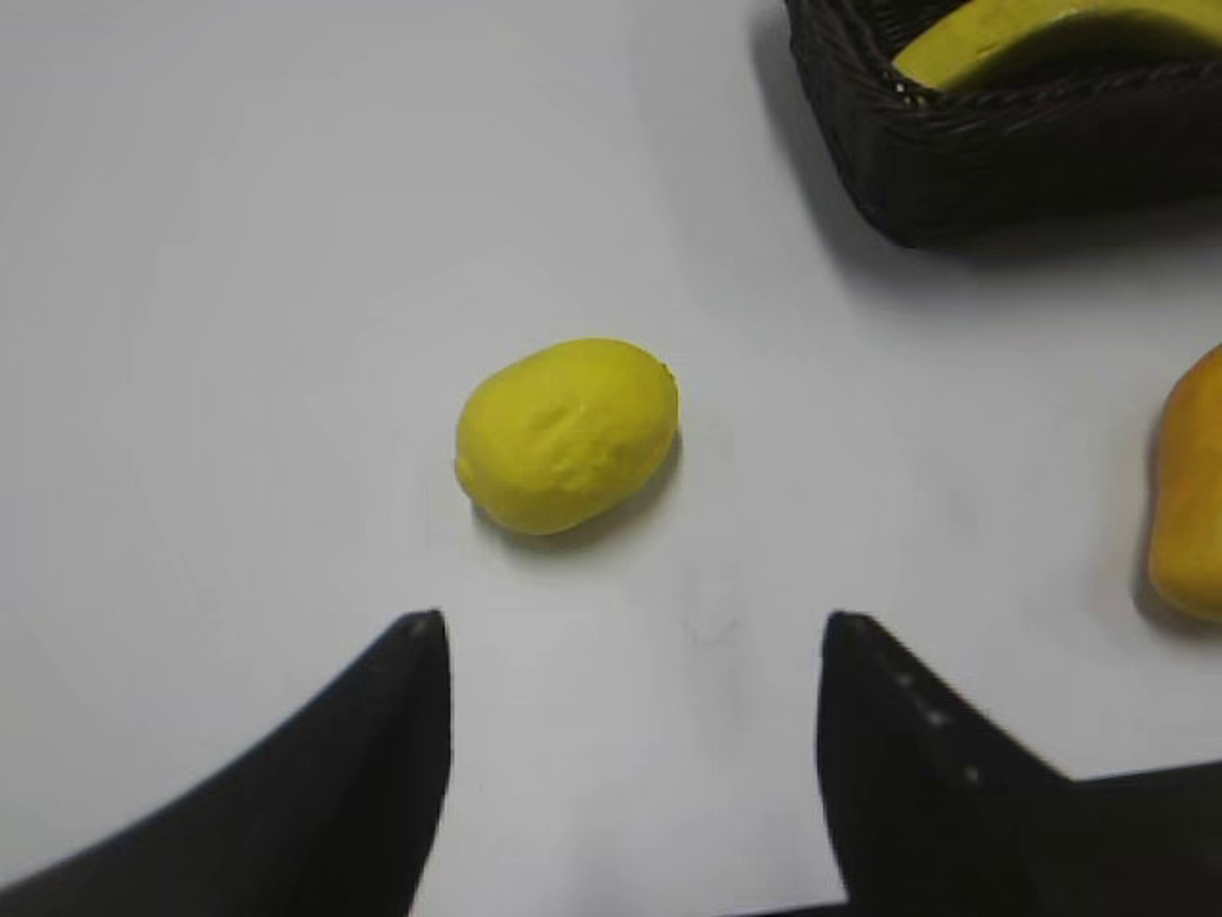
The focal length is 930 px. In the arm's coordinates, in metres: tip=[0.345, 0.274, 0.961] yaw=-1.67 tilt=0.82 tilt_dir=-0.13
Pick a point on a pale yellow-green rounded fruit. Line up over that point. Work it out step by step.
Pale yellow-green rounded fruit: pixel (568, 432)
Where the gripper would land: (602, 817)
Offset right in the picture ~ -0.014 m
Offset up in the picture ~ 0.119 m
Picture right, in the arm's axes = (cos(yaw), sin(yaw)) = (cos(-1.67), sin(-1.67)) = (-0.099, -0.995)
Picture up, in the arm's axes = (-sin(yaw), cos(yaw)) = (0.995, -0.099)
Move = offset right * picture right + offset up * picture up = -0.014 * (-0.099, -0.995) + 0.119 * (0.995, -0.099) = (0.120, 0.002) m
New position = tip + move = (0.345, 0.274) + (0.120, 0.002) = (0.465, 0.276) m
Distance to move = sqrt(0.120**2 + 0.002**2) = 0.120 m
Lined up before the move (within 0.02 m)? 0.120 >= 0.02, so no
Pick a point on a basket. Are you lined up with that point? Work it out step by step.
Basket: pixel (993, 155)
Where the gripper would land: (602, 817)
Offset right in the picture ~ 0.140 m
Offset up in the picture ~ 0.222 m
Picture right, in the arm's axes = (cos(yaw), sin(yaw)) = (cos(-1.67), sin(-1.67)) = (-0.099, -0.995)
Picture up, in the arm's axes = (-sin(yaw), cos(yaw)) = (0.995, -0.099)
Move = offset right * picture right + offset up * picture up = 0.140 * (-0.099, -0.995) + 0.222 * (0.995, -0.099) = (0.207, -0.161) m
New position = tip + move = (0.345, 0.274) + (0.207, -0.161) = (0.552, 0.113) m
Distance to move = sqrt(0.207**2 + (-0.161)**2) = 0.262 m
Lined up (within 0.02 m)? 0.262 >= 0.02, so no
